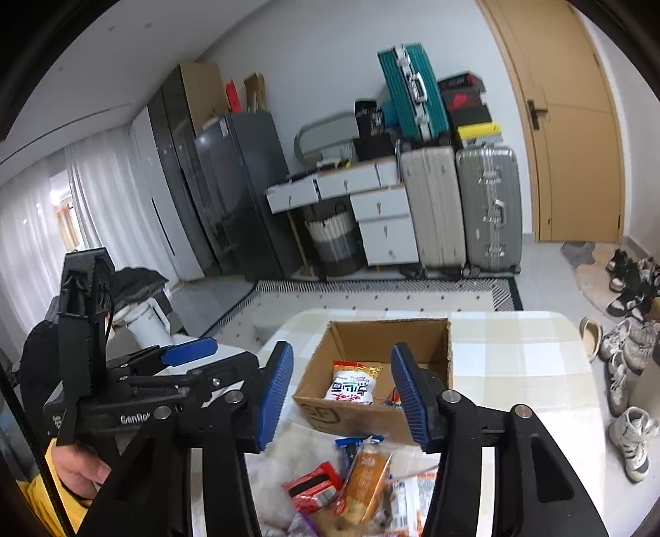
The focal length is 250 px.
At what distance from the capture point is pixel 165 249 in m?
2.851

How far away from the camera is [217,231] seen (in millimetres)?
2229

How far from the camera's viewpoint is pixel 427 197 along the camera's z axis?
1.306 metres

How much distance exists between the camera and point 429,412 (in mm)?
73

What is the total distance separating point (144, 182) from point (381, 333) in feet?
11.806

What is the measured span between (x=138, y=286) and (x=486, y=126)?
2.417 metres

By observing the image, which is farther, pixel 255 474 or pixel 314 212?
pixel 314 212

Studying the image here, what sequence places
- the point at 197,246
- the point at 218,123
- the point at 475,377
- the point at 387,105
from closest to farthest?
the point at 475,377 → the point at 387,105 → the point at 218,123 → the point at 197,246

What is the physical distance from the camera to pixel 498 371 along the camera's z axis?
33.8cm

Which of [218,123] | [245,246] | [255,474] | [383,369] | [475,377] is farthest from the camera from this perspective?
[245,246]

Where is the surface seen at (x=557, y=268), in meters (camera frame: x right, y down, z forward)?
(1.385, -0.114, 1.185)

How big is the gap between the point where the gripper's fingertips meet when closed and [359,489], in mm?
200

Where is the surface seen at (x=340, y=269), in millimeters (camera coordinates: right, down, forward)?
(-9, -126, 1845)

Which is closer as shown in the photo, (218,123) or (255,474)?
(255,474)

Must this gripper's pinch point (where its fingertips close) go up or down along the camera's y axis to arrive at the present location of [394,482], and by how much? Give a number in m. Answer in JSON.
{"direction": "down", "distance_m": 0.184}

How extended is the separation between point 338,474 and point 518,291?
4.321 feet

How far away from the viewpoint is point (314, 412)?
30.8 cm

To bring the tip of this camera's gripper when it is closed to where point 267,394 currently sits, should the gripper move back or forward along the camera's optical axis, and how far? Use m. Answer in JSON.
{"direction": "back", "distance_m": 0.048}

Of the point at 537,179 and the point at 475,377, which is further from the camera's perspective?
the point at 537,179

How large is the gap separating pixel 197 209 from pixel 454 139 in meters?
2.352

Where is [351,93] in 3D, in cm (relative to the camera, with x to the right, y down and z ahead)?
(7.3, -147.9, 153.3)

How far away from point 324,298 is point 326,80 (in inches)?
67.94

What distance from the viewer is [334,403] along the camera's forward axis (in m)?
0.277

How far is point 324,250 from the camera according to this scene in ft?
5.938

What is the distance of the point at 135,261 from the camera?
249.9 centimetres

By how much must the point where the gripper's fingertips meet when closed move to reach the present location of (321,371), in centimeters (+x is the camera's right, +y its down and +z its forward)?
(-3.2, 9.2, 23.8)

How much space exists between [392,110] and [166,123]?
2.299 meters
